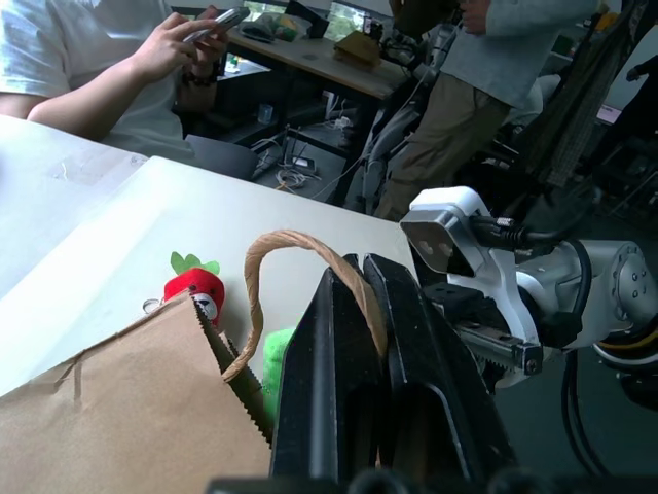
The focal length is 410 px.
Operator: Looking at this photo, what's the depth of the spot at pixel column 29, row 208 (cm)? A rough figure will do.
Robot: 41 cm
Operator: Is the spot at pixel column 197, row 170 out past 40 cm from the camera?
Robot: yep
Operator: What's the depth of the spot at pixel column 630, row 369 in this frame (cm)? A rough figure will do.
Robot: 29 cm
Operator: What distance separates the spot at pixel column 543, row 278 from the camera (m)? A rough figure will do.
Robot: 0.25 m
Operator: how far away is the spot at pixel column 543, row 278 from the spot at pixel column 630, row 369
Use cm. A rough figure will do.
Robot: 11 cm
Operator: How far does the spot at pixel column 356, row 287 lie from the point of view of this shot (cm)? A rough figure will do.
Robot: 7 cm
